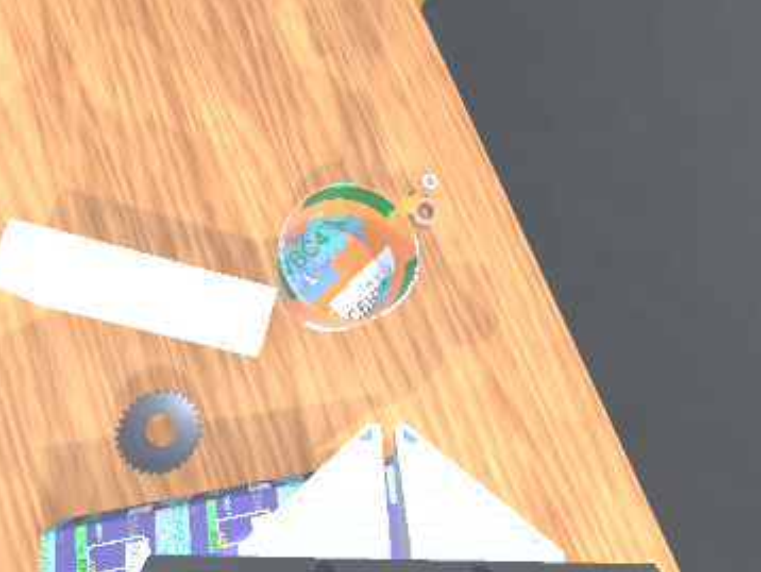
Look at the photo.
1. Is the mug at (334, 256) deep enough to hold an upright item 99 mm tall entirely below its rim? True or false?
false
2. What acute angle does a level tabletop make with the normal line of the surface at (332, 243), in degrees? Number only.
89
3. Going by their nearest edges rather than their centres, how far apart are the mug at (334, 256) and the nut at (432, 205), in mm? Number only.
16
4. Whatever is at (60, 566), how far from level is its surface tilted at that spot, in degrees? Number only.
0
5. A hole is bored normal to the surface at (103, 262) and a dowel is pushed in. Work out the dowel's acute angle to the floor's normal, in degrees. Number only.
0
